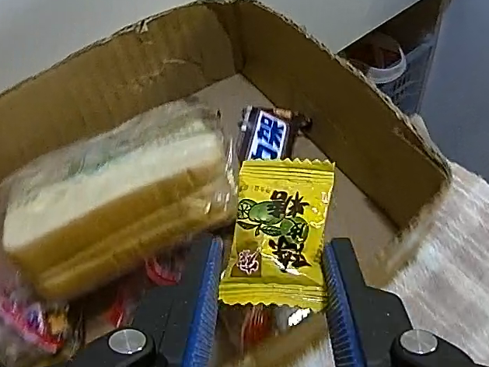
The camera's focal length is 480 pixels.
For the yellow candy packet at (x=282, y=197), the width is 2.3 cm.
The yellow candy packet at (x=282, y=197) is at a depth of 12.9 cm.
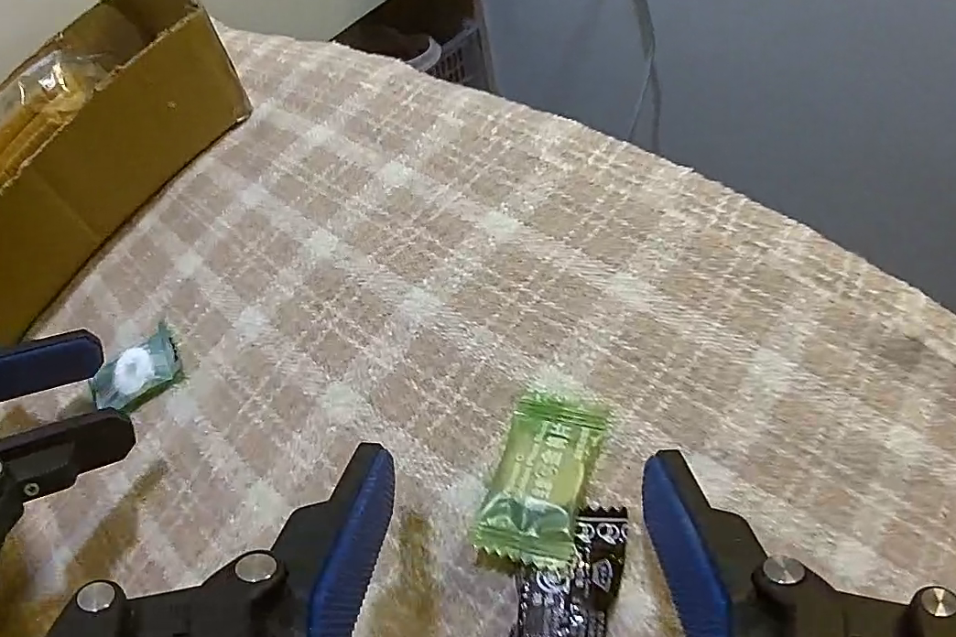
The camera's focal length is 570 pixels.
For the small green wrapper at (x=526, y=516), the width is 2.3 cm.
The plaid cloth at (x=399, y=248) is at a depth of 18.6 cm.
